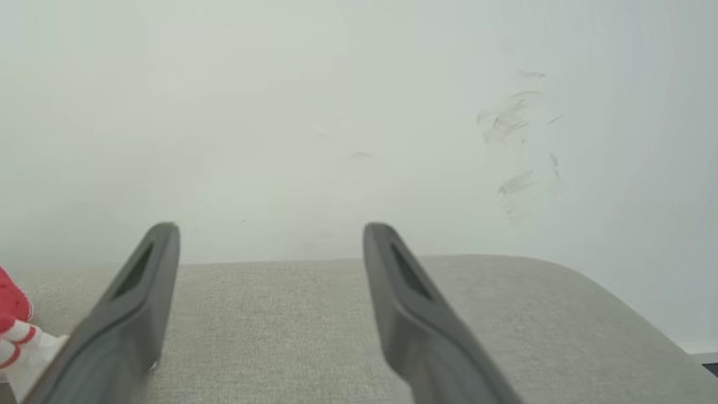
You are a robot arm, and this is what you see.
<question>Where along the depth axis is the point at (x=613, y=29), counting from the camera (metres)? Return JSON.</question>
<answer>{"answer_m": 0.629}</answer>
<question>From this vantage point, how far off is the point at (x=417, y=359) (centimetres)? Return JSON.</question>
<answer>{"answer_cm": 8.2}</answer>
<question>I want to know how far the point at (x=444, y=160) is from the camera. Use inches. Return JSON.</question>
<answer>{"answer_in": 25.5}</answer>
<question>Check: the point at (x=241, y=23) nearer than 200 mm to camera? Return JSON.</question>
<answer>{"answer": false}</answer>
